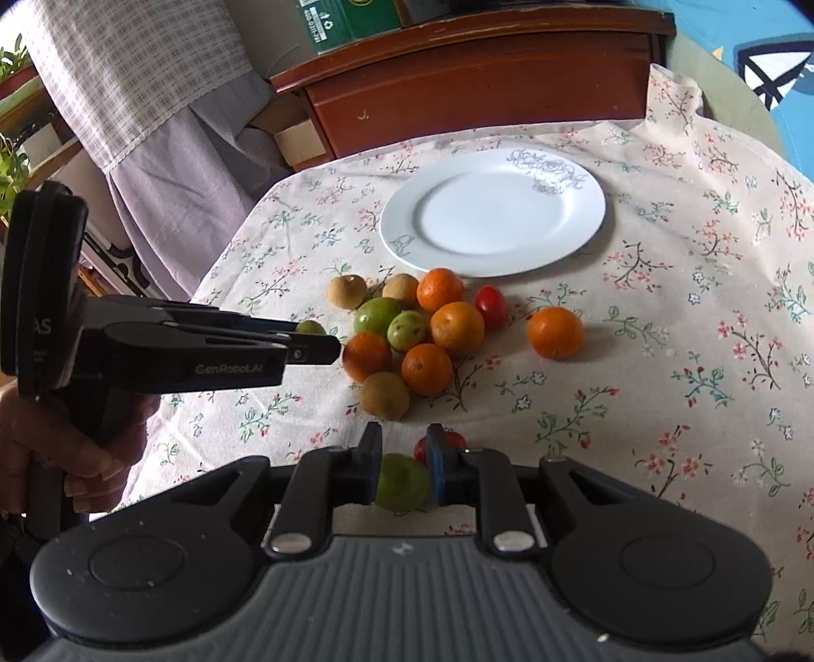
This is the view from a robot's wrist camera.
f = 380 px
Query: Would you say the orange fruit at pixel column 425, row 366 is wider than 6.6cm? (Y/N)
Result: N
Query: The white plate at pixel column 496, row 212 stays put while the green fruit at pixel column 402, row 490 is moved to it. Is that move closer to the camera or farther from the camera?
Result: farther
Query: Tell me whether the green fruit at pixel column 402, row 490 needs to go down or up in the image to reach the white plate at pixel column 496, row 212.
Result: up
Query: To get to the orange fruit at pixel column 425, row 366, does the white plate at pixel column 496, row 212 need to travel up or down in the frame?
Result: down
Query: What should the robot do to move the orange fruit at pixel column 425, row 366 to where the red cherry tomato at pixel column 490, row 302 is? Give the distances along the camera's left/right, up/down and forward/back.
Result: right: 4.3cm, up: 3.9cm, forward: 2.2cm
